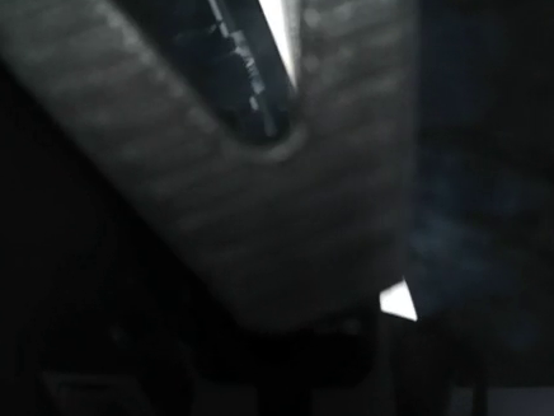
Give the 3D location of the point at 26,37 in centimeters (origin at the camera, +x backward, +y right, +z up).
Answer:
(-4.6, -1.9, 1.3)

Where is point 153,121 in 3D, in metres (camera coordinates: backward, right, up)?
(-0.049, -0.009, 0.007)

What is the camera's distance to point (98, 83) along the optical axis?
0.048 meters

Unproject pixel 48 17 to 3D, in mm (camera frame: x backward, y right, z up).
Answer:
(-46, -17, 15)

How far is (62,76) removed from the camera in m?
0.047

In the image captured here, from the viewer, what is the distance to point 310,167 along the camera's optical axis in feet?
0.167

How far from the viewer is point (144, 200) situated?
5.0 centimetres

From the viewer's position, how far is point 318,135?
0.166ft

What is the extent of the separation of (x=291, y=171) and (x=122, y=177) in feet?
0.043

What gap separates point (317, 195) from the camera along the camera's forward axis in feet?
0.169

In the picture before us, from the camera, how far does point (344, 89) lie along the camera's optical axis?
0.165 feet

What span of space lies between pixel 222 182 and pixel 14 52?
19 mm

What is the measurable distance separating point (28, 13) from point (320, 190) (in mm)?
26

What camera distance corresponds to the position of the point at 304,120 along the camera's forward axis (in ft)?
0.165

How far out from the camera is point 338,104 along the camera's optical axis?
50 millimetres
